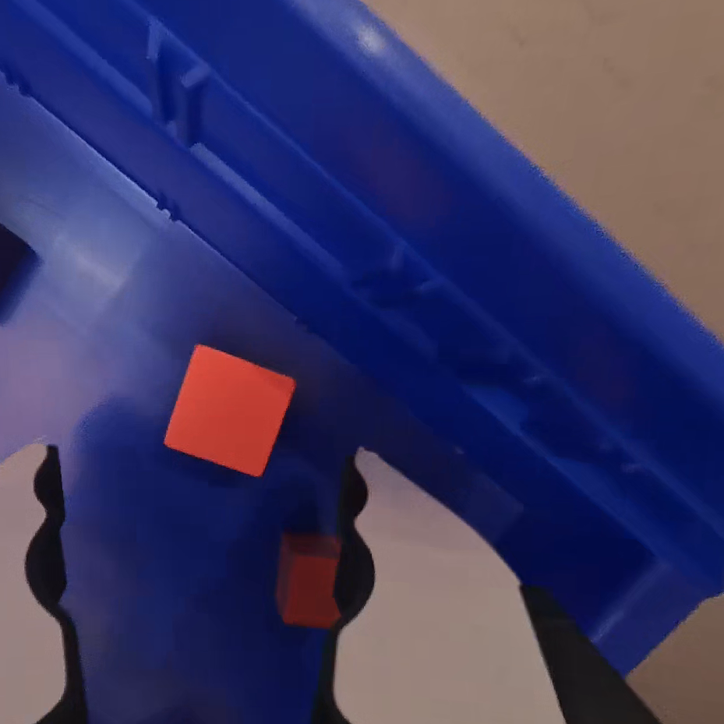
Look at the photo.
Looking through the camera, the surface at (36, 359) is about 16 cm away.
The camera's distance to the surface at (475, 613) comes out to 9 cm.
Weighing the surface at (571, 69) against the surface at (157, 38) for camera distance, the nearer is the surface at (157, 38).
From where the picture was taken, the surface at (161, 648) is about 17 cm away.
Measured point to point, the surface at (571, 69) and the surface at (161, 648) are 19 cm apart.
Comparing the surface at (422, 611) and the surface at (585, 589), the more distant object is the surface at (585, 589).
The actual distance between the surface at (422, 611) and the surface at (585, 589) is close to 9 cm.
Taking depth into account, the surface at (475, 613) and the surface at (157, 38) are 9 cm apart.
